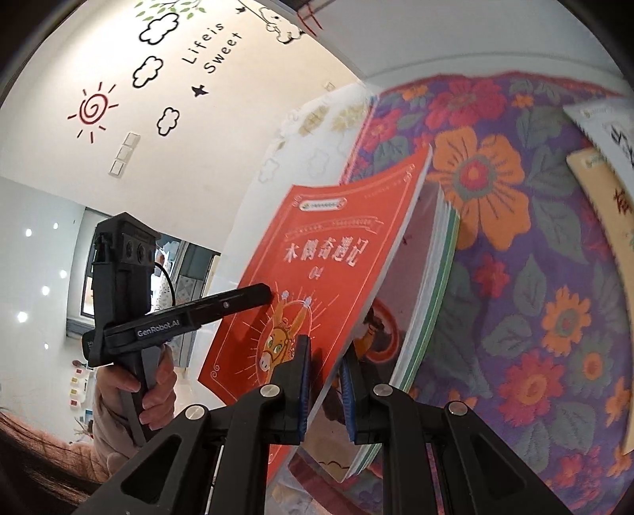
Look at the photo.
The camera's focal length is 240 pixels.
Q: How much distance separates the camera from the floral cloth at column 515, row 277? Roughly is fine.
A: 0.13 m
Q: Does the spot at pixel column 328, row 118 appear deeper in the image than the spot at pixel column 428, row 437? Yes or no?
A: yes
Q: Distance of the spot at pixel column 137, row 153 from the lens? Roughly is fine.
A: 0.91 m
